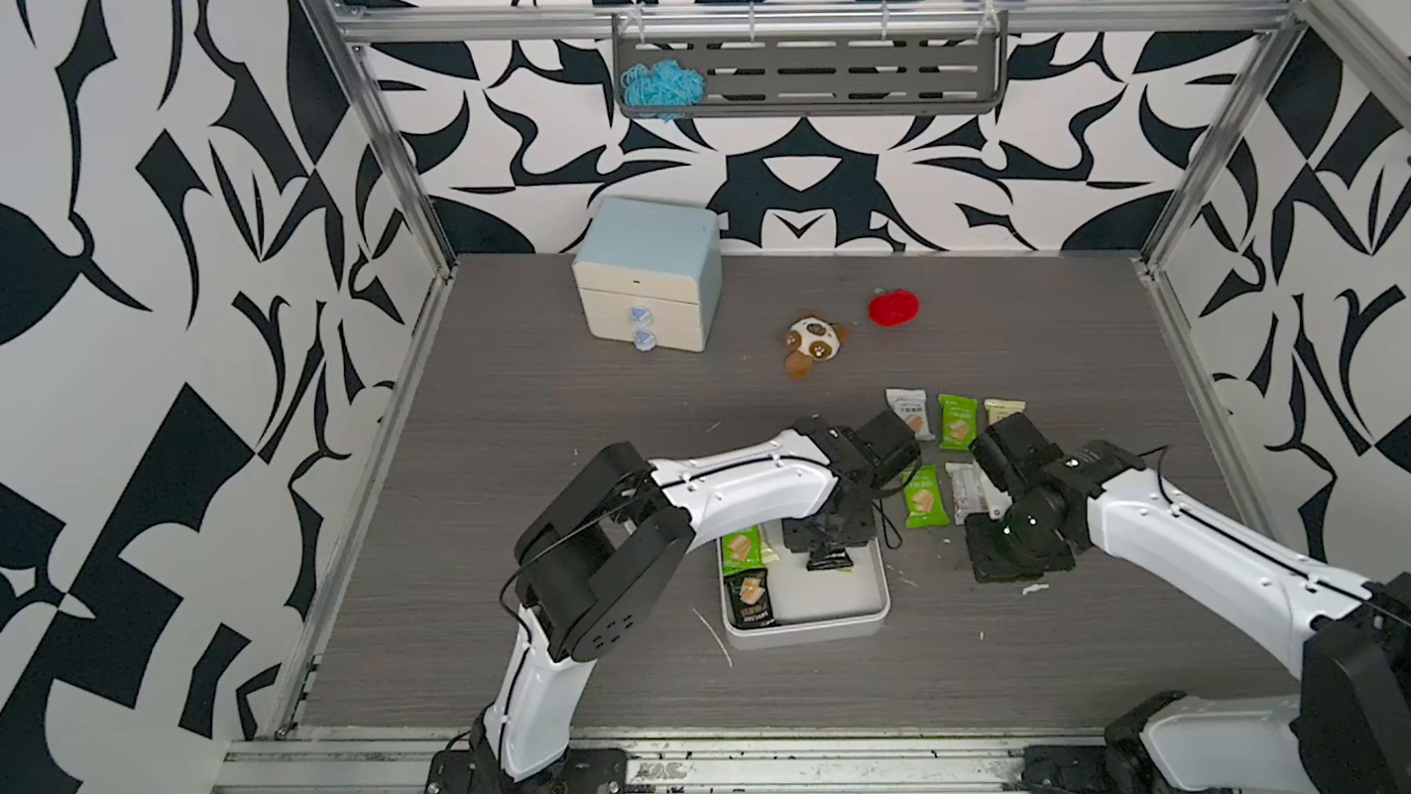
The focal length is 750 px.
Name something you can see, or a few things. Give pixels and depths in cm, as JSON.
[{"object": "brown white plush toy", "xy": [812, 337], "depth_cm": 108.2}, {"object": "red plush heart", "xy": [897, 308], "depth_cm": 113.7}, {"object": "blue crochet item", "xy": [666, 86], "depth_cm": 92.1}]
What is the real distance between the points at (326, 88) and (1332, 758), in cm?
120.0
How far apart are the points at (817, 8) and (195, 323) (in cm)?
75.9
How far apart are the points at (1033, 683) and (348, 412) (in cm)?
91.4
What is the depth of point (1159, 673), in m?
0.818
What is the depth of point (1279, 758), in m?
0.508
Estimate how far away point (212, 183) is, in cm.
76.2
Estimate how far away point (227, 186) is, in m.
0.784
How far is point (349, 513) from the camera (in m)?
1.004
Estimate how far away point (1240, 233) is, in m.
1.053
